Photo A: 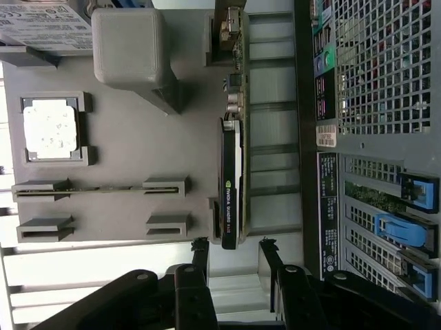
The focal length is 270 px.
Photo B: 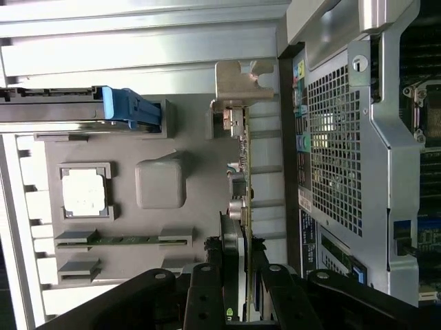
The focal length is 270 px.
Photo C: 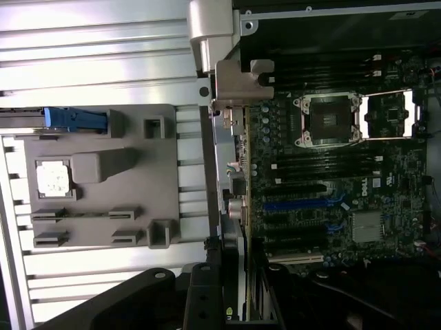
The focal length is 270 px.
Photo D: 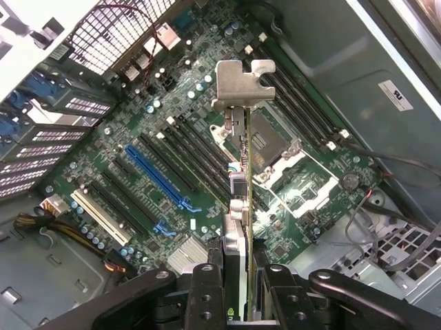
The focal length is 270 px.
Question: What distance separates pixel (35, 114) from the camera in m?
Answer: Somewhere near 0.209 meters.

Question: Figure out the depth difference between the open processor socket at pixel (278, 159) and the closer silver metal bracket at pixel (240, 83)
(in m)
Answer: 0.195 meters behind.

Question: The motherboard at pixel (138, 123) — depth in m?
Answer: Roughly 0.316 meters.

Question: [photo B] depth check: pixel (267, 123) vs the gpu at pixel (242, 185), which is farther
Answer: It's pixel (267, 123).

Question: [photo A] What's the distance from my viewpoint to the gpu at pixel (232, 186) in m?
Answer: Close to 0.178 meters.

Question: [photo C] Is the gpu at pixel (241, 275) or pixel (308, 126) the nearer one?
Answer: I'd say the gpu at pixel (241, 275).

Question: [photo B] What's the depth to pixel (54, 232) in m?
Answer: I'd say 0.305 meters.

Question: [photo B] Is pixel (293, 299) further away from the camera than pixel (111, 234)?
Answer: no

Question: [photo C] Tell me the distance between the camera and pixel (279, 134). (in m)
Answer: Roughly 0.377 meters.

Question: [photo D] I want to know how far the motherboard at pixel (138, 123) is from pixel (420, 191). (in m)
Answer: ~0.328 meters

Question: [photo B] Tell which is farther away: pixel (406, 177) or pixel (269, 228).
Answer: Pixel (269, 228) is more distant.

